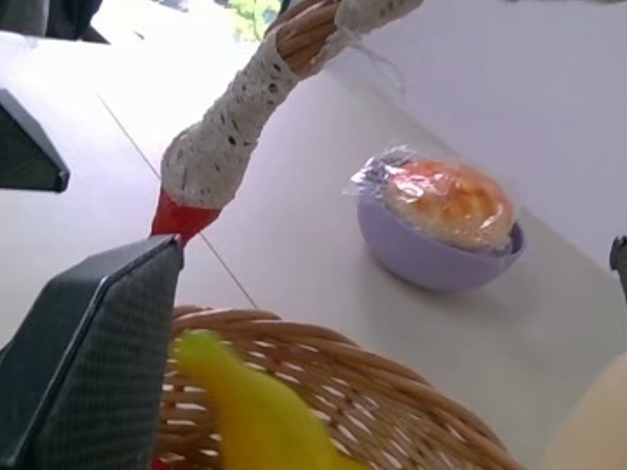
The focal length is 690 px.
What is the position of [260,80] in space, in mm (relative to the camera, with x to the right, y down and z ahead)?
(-13, -37, 164)

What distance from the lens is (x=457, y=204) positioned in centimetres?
48.8

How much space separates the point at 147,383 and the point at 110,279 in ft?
0.05

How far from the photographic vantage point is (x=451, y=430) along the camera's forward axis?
252mm

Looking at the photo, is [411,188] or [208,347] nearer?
[208,347]

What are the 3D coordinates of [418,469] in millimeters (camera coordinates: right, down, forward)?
(39, 86, 255)

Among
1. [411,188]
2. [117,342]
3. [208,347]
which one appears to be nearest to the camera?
[117,342]

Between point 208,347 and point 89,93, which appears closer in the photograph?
point 208,347

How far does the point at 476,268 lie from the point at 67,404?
1.476 feet

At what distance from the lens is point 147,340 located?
0.277 feet

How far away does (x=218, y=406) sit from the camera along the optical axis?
0.729 feet

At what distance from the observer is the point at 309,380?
262 mm

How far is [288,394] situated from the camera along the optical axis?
226mm

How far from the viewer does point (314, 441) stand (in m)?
0.22

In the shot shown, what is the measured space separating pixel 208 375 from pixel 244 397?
0.01m

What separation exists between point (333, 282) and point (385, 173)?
0.09m

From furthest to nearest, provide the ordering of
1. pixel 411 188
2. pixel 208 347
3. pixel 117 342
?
pixel 411 188
pixel 208 347
pixel 117 342

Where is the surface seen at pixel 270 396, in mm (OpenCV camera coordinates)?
(-14, 51, 221)

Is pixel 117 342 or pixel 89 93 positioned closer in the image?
pixel 117 342

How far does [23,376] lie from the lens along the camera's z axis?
6.4 centimetres

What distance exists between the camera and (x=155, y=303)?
89mm

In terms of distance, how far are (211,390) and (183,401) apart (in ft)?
0.13

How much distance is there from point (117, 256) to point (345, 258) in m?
0.43
